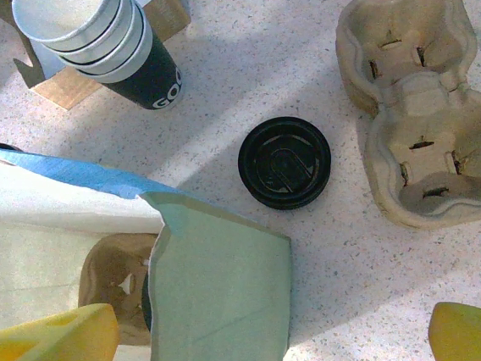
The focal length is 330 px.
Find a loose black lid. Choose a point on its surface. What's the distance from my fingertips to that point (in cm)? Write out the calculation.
Where the fingertips would meet: pixel (272, 320), depth ≈ 9.3 cm
Loose black lid: pixel (284, 163), depth ≈ 33.7 cm
Forward = object depth − fingertip depth = 33.7 − 9.3 = 24.4 cm
Right of the fingertips ≈ 1.7 cm
Down from the fingertips ≈ -6.9 cm
Straight-line distance = √(forward² + right² + down²) = √(24.4² + 1.7² + (-6.9)²) = 25.4 cm
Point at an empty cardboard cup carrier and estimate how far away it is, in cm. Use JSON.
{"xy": [427, 109], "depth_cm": 26.6}
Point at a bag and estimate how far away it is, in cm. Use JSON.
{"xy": [219, 305], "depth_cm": 13.6}
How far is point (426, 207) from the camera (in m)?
0.26
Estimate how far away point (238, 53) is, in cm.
40.3
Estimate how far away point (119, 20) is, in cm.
27.1
